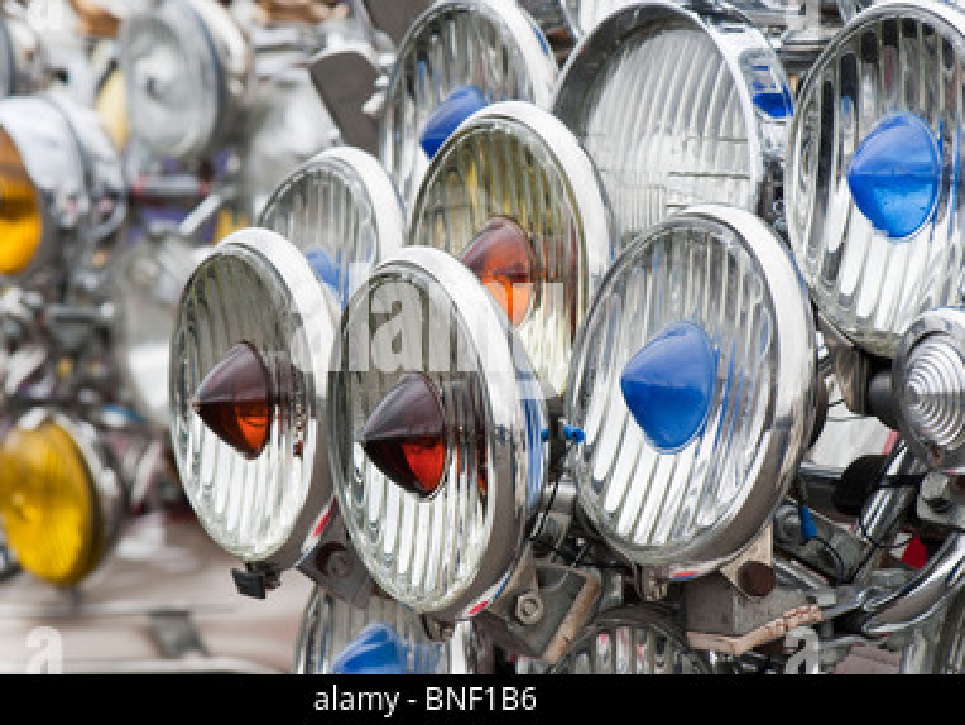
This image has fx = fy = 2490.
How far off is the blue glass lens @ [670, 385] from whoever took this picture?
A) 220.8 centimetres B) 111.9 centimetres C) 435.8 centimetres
B

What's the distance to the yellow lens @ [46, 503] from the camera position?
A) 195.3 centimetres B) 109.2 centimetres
A

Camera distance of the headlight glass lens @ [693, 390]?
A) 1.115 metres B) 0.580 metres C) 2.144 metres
A

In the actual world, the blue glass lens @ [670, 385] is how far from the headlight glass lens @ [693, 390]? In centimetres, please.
1.1 centimetres

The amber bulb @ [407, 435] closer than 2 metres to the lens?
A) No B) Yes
B

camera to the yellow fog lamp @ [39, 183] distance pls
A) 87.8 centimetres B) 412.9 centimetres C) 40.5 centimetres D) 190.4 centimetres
D

